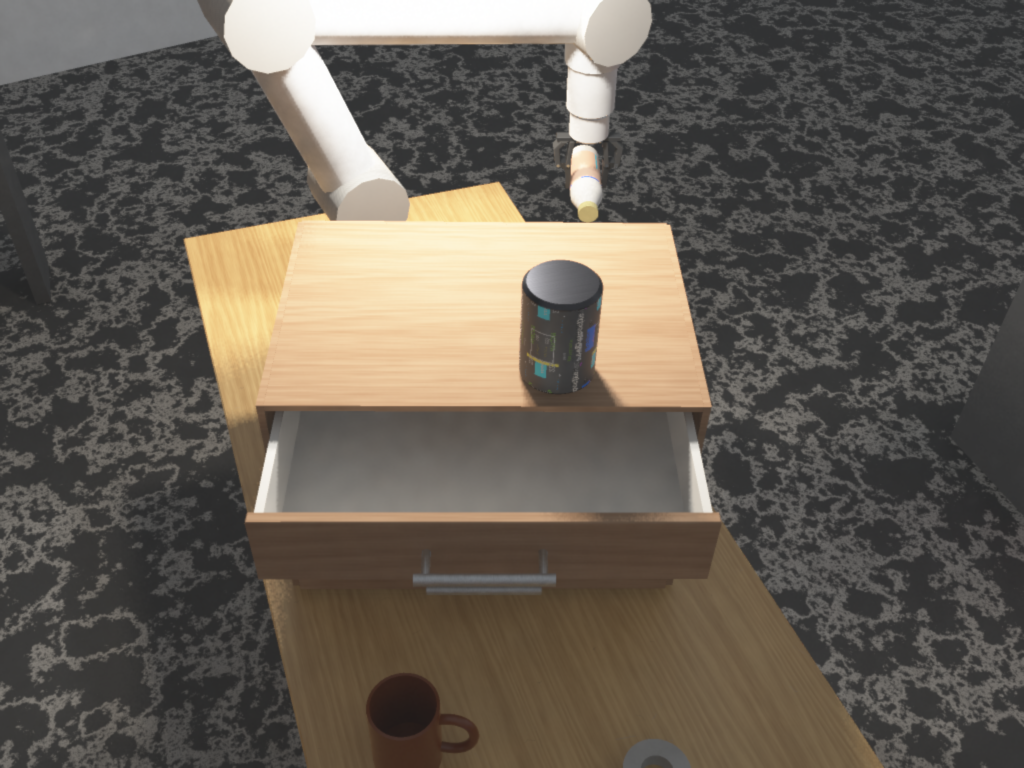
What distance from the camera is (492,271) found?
1110mm

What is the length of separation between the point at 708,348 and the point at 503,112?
1.24 m

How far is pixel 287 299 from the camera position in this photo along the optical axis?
106.7cm

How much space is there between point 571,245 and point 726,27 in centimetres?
295.8

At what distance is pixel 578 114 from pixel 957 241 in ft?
5.75

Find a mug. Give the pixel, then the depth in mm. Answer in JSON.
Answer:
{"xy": [409, 716], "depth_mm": 1016}

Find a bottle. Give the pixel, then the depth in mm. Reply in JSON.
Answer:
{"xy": [585, 182], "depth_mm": 1545}

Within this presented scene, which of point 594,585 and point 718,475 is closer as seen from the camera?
point 594,585

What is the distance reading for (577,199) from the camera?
5.060 ft

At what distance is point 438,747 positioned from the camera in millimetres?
970

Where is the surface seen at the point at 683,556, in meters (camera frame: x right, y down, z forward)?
(0.152, 0.153, 0.906)

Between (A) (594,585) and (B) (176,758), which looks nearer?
(A) (594,585)

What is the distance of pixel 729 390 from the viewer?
2.35 m

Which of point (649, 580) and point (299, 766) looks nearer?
point (649, 580)

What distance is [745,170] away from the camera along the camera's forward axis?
3.04m

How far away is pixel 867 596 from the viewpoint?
6.362ft

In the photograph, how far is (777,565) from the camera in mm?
1987

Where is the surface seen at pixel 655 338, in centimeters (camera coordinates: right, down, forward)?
(14.6, -4.6, 103.5)

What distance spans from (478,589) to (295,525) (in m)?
0.28
